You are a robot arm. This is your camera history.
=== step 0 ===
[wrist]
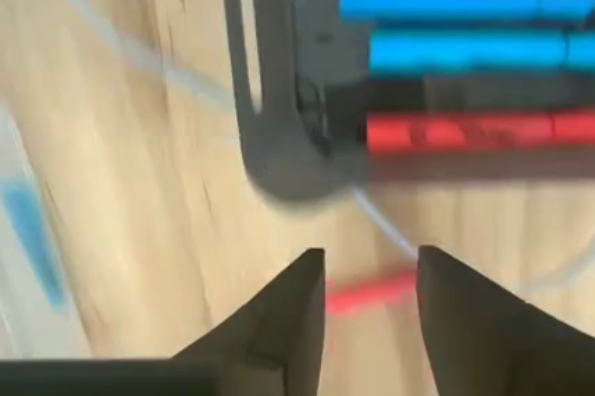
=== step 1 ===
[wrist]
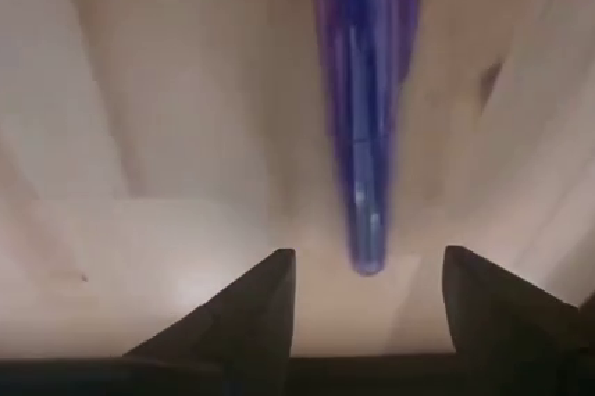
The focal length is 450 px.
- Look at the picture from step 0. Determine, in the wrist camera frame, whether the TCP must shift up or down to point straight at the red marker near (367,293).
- Shift down.
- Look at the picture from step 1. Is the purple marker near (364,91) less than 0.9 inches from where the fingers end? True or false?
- false
